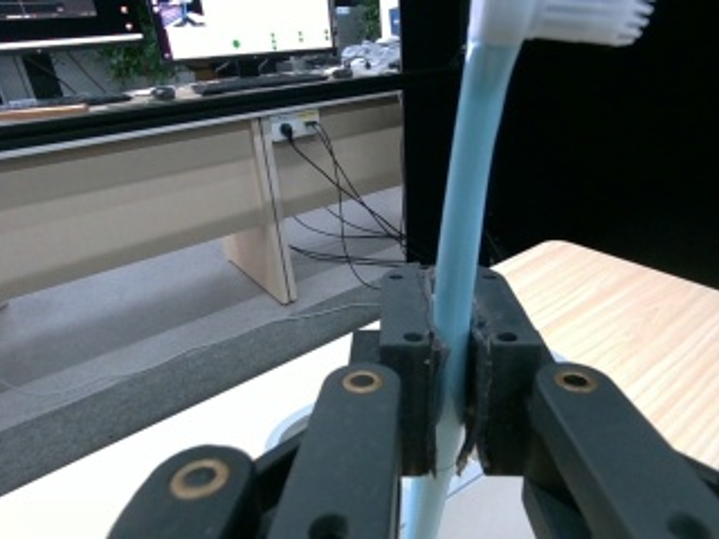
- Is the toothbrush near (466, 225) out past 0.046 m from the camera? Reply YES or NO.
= YES
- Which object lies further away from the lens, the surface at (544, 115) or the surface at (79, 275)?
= surface at (79, 275)
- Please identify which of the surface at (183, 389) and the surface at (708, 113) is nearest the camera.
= surface at (708, 113)
